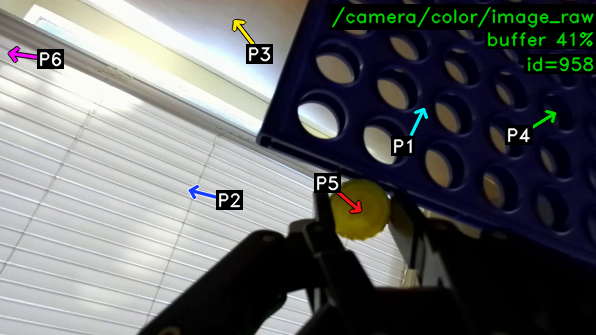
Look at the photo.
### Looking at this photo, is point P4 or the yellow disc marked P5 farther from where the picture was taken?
point P4

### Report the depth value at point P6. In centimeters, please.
49.4 cm

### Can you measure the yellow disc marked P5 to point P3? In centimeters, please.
40.5 cm

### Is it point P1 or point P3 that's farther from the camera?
point P3

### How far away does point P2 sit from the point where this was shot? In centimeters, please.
58.3 cm

